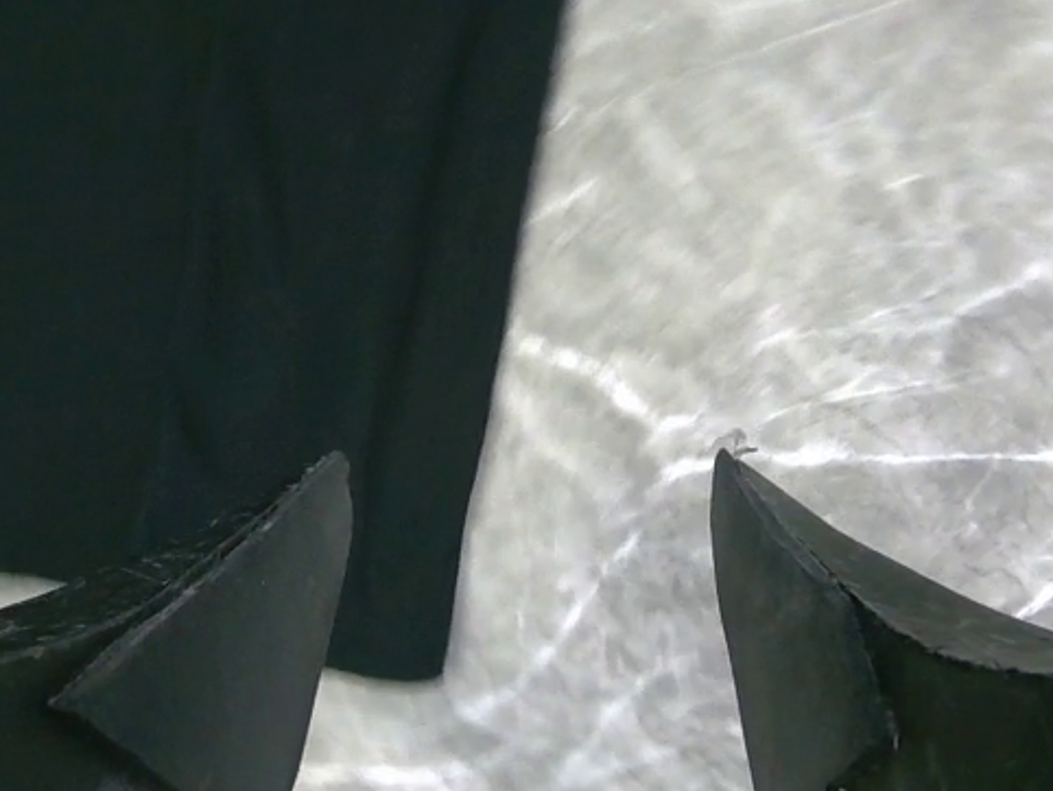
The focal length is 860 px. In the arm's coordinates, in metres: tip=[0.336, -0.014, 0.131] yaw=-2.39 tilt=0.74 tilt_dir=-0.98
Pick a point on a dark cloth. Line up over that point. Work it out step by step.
Dark cloth: at (193, 112)
Where the gripper would land: (490, 375)
Error right in the picture ≈ -0.085 m
Error up in the picture ≈ 0.079 m
Picture right, in the arm's axes = (cos(yaw), sin(yaw)) = (cos(-2.39), sin(-2.39)) = (-0.731, -0.683)
Picture up, in the arm's axes = (-sin(yaw), cos(yaw)) = (0.683, -0.731)
Move = error right × picture right + error up × picture up = -0.085 × (-0.731, -0.683) + 0.079 × (0.683, -0.731) = (0.116, 0.000) m
New position = tip + move = (0.336, -0.014) + (0.116, 0.000) = (0.452, -0.014) m
Length of the move = √(0.116² + 0.000²) = 0.116 m
Lined up to begin with (within 0.02 m)? 0.116 ≥ 0.02, so no
